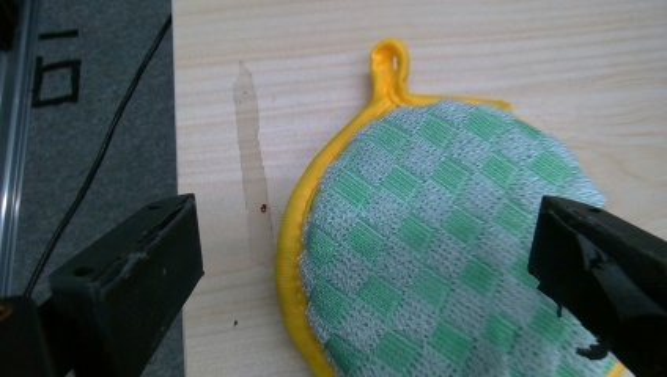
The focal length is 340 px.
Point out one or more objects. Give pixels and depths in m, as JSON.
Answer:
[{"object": "cloth", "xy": [370, 299], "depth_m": 0.102}]

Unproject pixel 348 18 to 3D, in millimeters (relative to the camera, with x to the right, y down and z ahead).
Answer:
(7, -81, 160)

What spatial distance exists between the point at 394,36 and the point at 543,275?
0.395 feet

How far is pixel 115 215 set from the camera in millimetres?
797

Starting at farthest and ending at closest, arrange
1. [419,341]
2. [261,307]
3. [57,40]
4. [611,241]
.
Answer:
[57,40] > [261,307] > [419,341] > [611,241]

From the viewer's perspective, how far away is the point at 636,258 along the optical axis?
0.061m

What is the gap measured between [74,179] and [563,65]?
3.244ft

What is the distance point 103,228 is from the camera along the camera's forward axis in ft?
2.589

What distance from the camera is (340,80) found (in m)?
0.152

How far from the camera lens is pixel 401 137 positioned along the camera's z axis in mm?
119

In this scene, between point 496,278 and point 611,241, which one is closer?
point 611,241

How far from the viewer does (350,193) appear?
112 millimetres

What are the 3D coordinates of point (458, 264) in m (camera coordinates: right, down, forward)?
(0.039, 0.023, 0.105)

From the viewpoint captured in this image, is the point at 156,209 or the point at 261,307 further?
the point at 261,307

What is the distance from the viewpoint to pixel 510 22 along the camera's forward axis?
0.160 m

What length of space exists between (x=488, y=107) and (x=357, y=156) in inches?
2.03

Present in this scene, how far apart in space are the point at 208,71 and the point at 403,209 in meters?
0.108

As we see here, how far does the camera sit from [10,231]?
78.3 centimetres
